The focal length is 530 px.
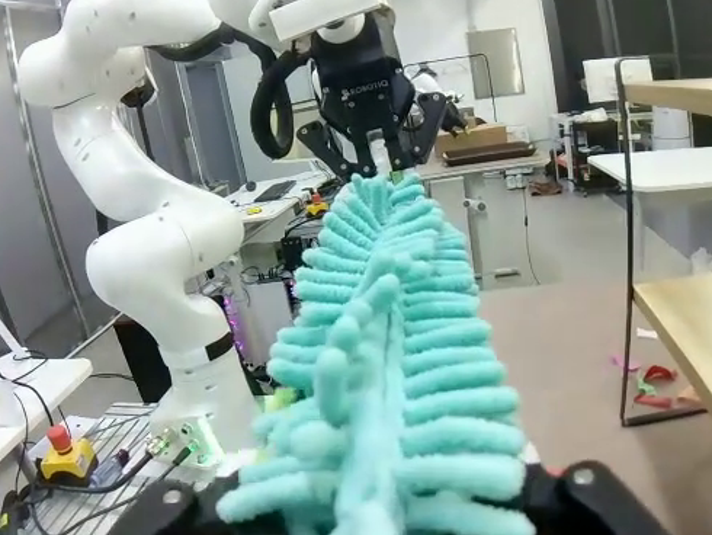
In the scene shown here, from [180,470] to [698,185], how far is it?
154.4 centimetres

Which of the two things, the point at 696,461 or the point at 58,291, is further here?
the point at 58,291

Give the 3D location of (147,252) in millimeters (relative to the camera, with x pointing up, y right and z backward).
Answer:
(20, -273, -650)

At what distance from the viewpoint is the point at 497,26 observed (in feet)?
18.209

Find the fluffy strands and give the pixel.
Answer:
(382, 383)

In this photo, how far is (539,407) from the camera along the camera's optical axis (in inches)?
21.89

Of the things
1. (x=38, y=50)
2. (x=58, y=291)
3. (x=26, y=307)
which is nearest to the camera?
(x=38, y=50)

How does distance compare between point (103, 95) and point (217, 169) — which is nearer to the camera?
point (103, 95)

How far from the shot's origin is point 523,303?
81.7 cm

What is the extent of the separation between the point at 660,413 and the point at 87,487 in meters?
0.817

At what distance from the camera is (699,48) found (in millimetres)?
5900

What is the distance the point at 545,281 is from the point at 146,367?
2.271m

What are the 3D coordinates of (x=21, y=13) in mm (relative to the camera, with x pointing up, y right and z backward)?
(1924, -2550, -3073)

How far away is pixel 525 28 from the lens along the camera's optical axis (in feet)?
18.394

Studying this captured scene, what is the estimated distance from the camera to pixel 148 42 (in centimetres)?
61.3

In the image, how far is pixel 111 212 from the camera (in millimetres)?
711

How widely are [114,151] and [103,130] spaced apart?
3.8 centimetres

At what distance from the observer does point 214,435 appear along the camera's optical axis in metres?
0.756
